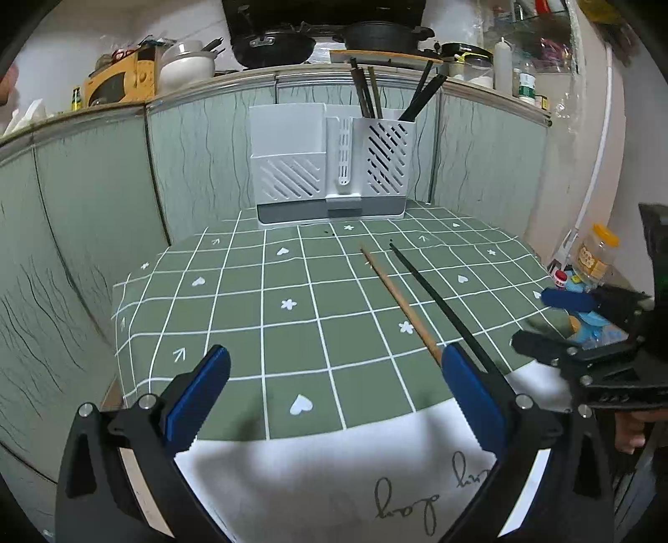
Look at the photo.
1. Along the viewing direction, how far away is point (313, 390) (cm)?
16.5 cm
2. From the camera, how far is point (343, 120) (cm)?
30.5 cm
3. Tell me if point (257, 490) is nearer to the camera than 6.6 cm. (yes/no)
No
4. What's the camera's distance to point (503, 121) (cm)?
54.8 cm
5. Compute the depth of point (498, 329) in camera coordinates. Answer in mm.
207 mm
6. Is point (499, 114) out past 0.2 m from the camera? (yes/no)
Yes
